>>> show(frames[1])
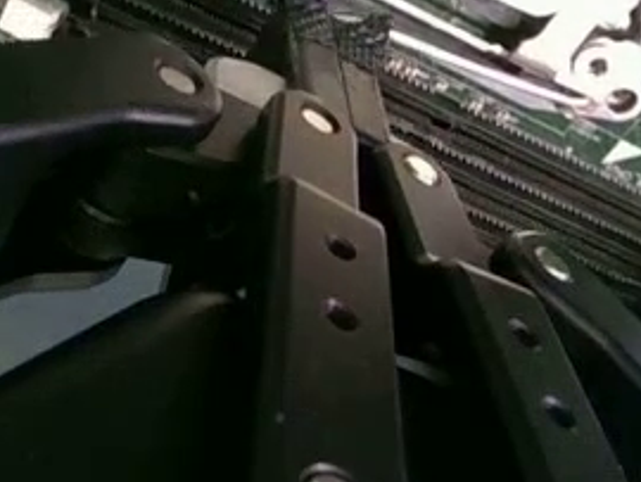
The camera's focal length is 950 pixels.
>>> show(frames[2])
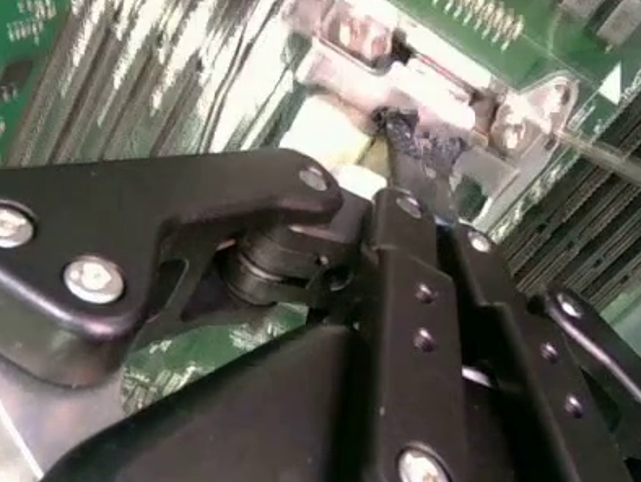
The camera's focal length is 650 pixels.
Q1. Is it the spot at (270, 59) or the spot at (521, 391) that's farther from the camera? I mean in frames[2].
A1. the spot at (270, 59)

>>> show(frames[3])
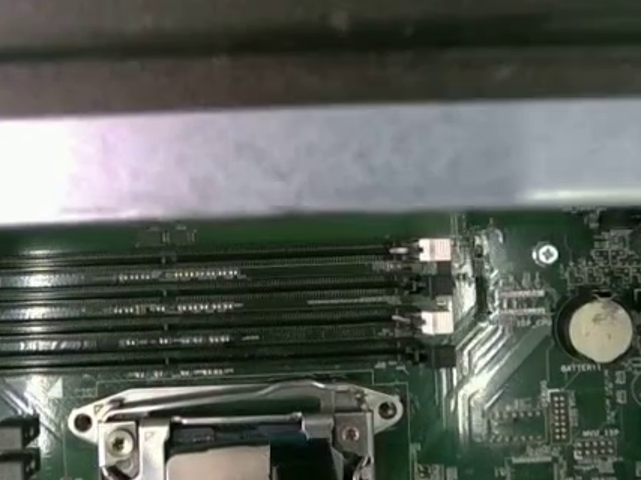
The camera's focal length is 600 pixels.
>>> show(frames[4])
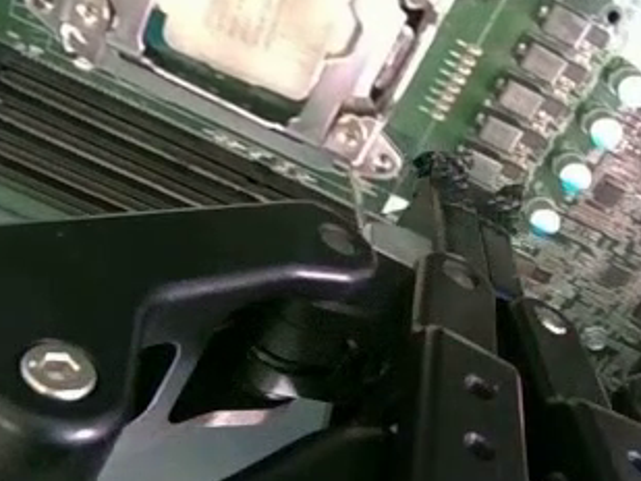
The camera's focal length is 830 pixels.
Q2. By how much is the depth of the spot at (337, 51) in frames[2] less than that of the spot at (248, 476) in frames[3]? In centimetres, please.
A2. 3.3 cm

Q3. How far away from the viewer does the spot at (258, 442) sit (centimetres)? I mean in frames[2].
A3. about 6.7 cm

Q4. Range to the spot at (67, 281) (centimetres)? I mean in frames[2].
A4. about 6.9 cm

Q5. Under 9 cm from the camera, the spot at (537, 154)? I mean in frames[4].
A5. no

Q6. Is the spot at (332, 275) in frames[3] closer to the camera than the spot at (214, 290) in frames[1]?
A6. no

